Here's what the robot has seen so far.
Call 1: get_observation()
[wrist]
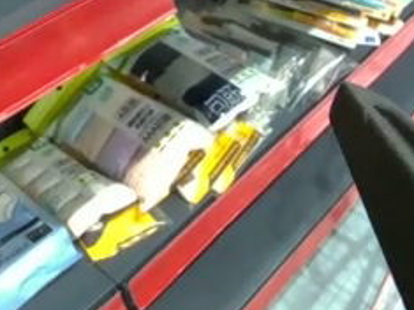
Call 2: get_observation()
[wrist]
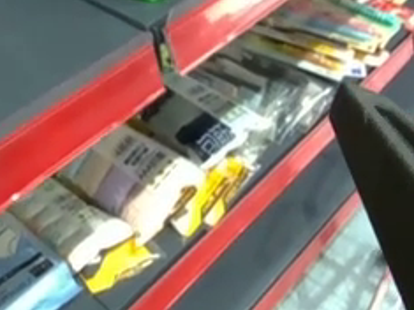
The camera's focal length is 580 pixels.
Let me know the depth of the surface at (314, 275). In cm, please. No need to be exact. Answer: 140 cm.
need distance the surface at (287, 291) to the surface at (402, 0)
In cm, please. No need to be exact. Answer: 64 cm.
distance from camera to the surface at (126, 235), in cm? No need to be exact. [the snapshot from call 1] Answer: 70 cm.
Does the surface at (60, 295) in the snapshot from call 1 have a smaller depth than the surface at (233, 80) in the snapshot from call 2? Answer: Yes.
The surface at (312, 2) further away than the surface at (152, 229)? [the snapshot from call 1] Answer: Yes.
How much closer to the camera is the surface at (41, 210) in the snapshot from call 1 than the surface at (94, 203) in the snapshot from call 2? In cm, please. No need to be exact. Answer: 13 cm.
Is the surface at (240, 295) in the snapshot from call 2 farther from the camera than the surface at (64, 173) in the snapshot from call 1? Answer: Yes.
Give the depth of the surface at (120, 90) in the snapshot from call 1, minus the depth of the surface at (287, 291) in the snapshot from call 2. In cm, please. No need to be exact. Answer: -49 cm.
